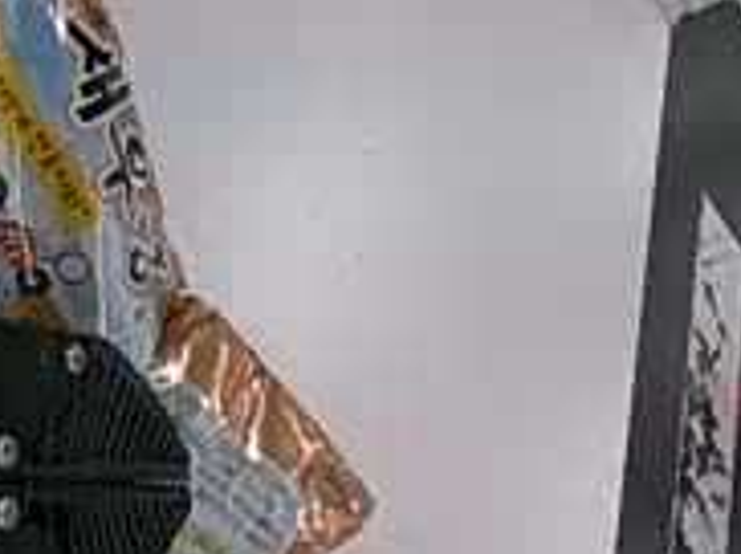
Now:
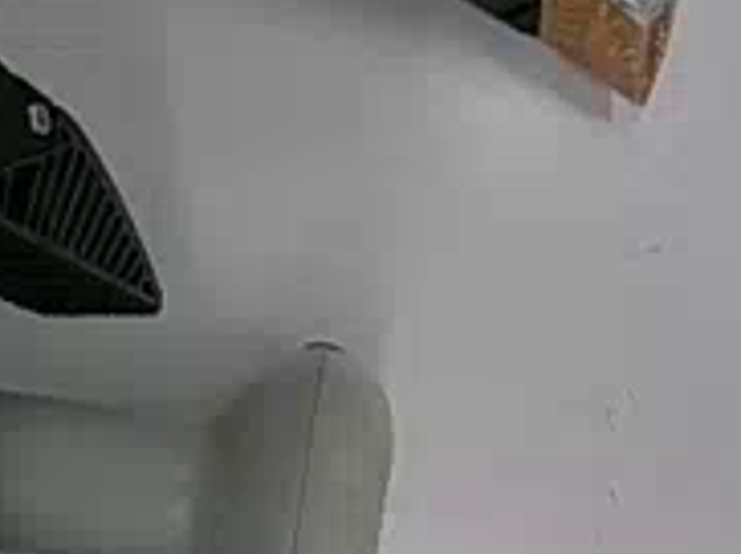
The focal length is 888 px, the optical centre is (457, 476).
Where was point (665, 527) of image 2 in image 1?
out of view
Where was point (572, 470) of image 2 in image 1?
out of view
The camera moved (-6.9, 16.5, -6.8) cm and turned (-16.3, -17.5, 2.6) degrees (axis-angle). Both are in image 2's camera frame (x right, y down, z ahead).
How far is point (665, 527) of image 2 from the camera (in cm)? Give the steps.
Same point in image 1: out of view, so can't triangulate
Depth by eye ≈ 33.9 cm
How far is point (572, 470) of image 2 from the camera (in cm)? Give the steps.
Same point in image 1: out of view, so can't triangulate
Depth by eye ≈ 30.6 cm
